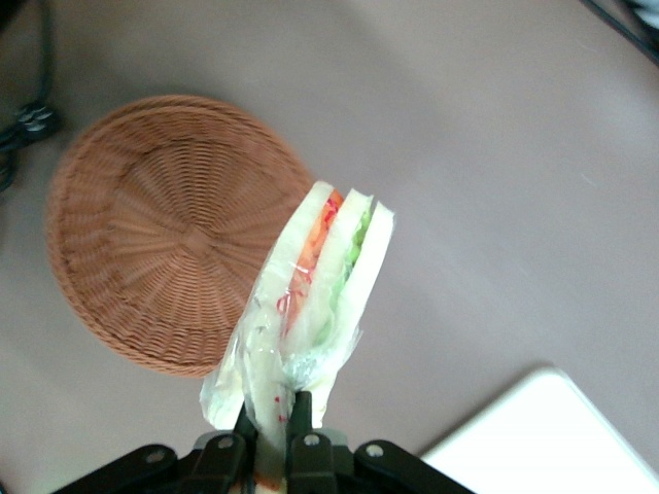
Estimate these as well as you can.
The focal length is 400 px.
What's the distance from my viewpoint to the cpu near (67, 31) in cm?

This photo doesn't show any cpu.

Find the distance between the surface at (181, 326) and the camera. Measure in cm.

47.1 cm.

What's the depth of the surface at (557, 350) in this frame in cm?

48.4 cm.

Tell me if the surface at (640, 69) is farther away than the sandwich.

Yes.

